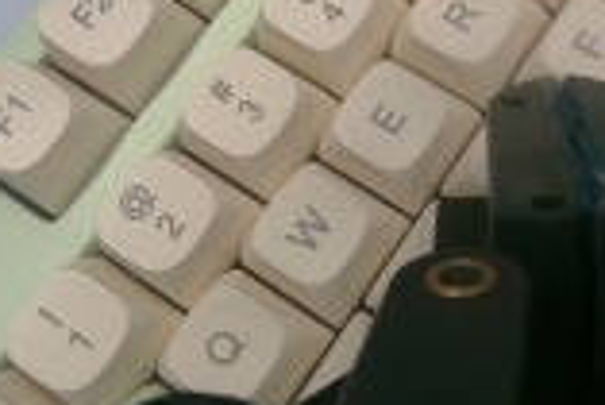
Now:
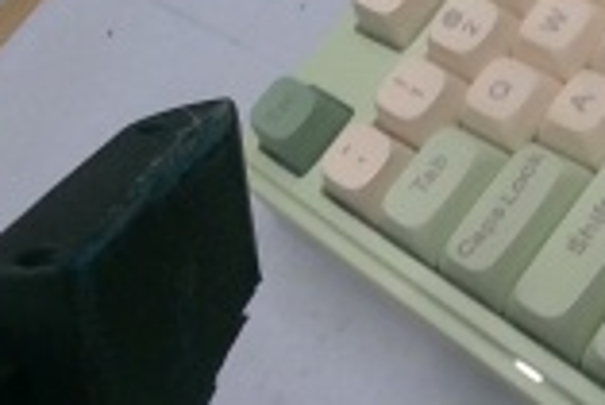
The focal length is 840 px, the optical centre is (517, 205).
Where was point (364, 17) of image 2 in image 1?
out of view
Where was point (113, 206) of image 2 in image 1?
on the gripper
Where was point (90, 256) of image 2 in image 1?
on the gripper
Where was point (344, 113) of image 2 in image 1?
out of view
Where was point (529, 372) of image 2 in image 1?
out of view
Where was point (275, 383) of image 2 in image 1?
out of view
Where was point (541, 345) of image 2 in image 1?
out of view
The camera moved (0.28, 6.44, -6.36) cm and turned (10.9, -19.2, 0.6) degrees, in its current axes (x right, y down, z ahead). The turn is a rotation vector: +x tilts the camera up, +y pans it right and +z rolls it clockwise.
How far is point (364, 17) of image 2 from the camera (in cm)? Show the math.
Match in image 1: out of view, so can't triangulate
Estimated depth ≈ 20.1 cm
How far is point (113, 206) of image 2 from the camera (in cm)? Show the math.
Match in image 1: it moves with the camera, so can't triangulate
Estimated depth ≈ 7.7 cm
